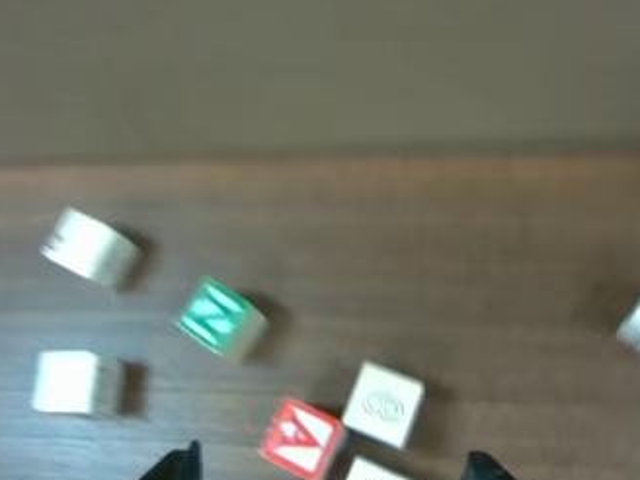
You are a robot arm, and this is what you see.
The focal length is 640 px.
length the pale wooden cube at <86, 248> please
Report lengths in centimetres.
4.7
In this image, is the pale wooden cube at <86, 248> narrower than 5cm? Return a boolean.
True
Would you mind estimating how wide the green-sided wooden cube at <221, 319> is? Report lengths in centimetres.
3.9
